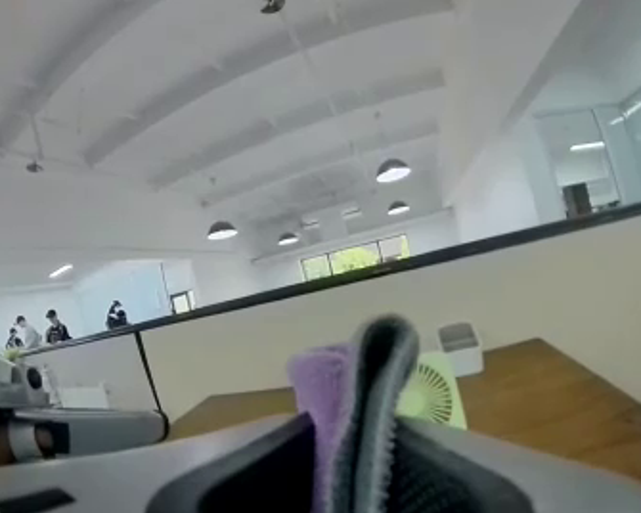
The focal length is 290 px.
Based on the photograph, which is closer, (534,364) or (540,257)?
(534,364)

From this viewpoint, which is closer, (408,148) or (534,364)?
(534,364)

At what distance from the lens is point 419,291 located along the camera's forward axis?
2.315 ft

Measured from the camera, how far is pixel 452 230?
214.67 inches

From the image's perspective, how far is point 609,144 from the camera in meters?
2.58

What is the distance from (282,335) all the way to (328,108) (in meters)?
4.21

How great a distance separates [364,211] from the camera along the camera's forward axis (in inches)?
235.90

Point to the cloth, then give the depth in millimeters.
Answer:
(320,410), 91 millimeters

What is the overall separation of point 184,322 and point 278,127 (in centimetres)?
416.8

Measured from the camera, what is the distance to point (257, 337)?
0.83 m

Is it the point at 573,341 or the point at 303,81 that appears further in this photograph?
the point at 303,81

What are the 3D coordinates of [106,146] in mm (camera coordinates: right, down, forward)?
(-3211, -1650, 3738)

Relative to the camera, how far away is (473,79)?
9.774 feet

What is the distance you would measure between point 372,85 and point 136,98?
10.501 ft

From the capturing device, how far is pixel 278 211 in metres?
6.41

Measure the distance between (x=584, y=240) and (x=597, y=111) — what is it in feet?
13.33

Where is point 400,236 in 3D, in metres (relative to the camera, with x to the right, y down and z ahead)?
(1.639, -0.421, 5.749)

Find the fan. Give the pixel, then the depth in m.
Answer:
(429, 391), 0.351 m

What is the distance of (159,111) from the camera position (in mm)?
3512
